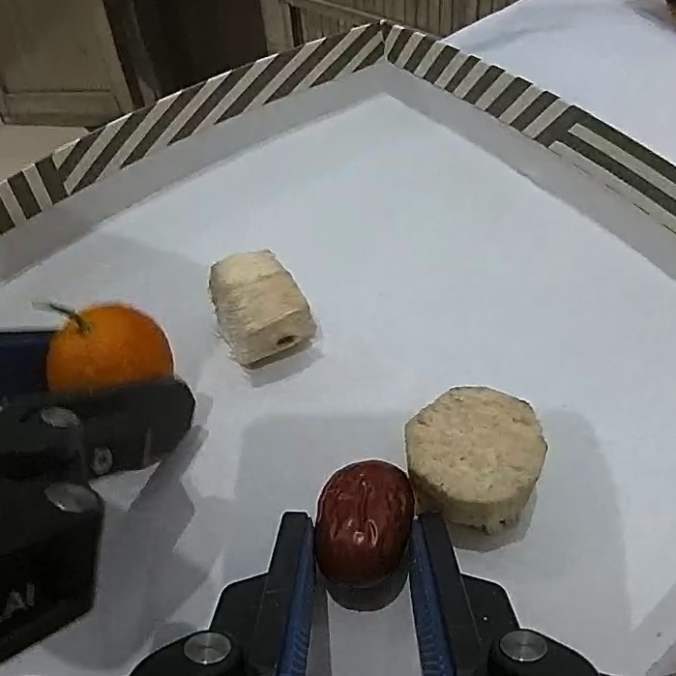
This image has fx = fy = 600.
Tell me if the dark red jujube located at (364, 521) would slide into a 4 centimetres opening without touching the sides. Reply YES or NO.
YES

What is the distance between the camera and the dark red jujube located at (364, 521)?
11.4 centimetres

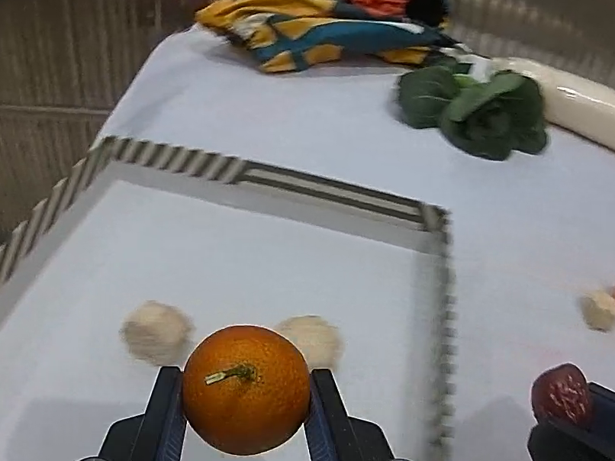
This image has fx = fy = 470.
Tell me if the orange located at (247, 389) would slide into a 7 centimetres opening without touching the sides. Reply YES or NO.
YES

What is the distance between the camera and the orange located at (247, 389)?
10.1 centimetres

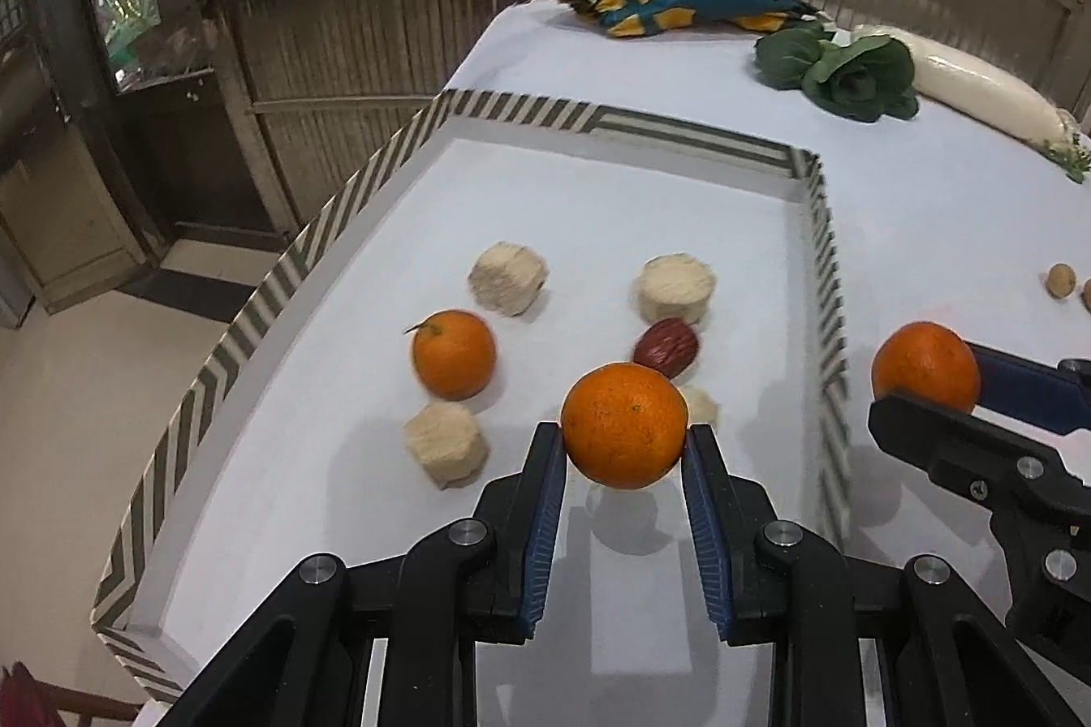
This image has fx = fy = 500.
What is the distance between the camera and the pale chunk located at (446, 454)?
15.1 centimetres

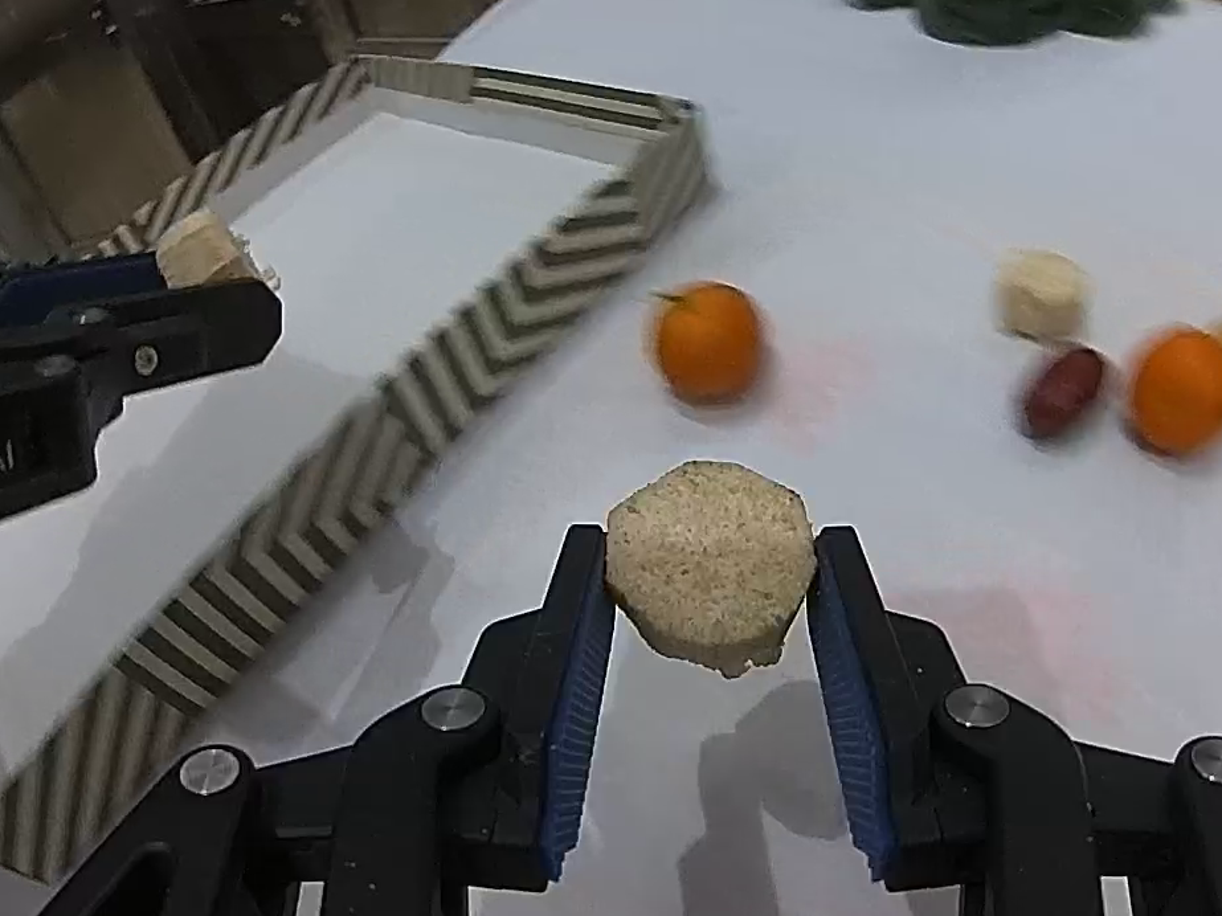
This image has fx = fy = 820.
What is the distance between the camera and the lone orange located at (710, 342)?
21.3 centimetres

